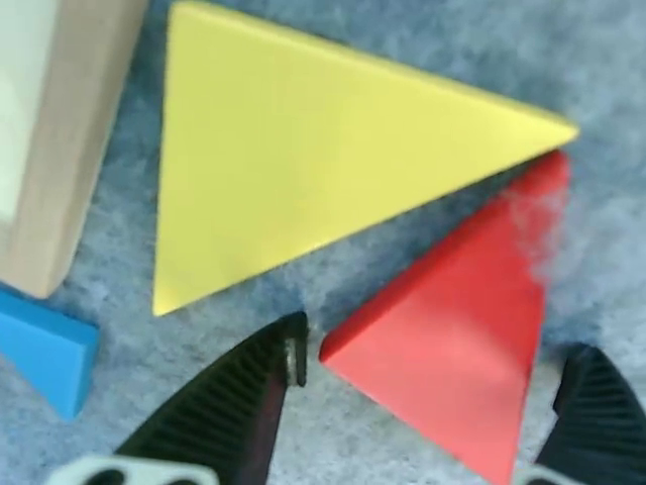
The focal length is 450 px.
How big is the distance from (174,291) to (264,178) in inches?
1.48

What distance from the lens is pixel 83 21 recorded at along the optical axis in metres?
0.076

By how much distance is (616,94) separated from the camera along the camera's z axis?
0.258 feet

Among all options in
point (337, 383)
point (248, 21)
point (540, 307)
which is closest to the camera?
point (248, 21)

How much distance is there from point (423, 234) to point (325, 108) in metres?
0.036

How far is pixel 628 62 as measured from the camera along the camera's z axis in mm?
76

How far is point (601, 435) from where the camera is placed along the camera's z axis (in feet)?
0.266

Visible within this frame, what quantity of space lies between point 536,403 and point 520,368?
23 mm

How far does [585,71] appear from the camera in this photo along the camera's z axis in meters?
0.077

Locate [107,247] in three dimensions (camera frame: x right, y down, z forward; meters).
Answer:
(-0.055, 0.001, 0.110)

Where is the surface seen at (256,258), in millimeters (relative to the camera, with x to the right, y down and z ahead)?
(-16, 3, 95)

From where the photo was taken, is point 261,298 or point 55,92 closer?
point 55,92

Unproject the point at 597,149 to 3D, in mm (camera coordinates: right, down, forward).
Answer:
(48, -17, 84)

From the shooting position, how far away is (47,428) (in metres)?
0.151

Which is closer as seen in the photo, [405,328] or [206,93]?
[206,93]

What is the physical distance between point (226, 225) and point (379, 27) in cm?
4.7

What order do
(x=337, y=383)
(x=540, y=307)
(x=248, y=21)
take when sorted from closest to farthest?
(x=248, y=21), (x=540, y=307), (x=337, y=383)

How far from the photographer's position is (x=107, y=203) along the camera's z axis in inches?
4.07

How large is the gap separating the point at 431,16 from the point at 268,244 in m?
0.051

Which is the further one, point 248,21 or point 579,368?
point 579,368

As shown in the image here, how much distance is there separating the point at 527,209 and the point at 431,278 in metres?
0.023

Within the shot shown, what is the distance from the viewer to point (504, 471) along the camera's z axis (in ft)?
0.398

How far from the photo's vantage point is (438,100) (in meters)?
0.075
